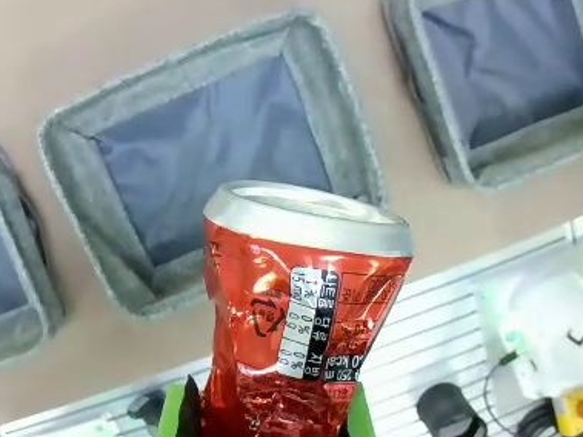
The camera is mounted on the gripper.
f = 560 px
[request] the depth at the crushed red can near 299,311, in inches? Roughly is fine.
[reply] Approximately 4 inches
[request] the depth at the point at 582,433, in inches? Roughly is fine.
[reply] Approximately 34 inches
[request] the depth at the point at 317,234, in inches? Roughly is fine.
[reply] Approximately 4 inches
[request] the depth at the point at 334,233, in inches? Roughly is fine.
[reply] Approximately 4 inches
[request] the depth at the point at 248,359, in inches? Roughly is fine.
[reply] Approximately 5 inches
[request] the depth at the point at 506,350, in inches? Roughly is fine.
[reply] Approximately 32 inches
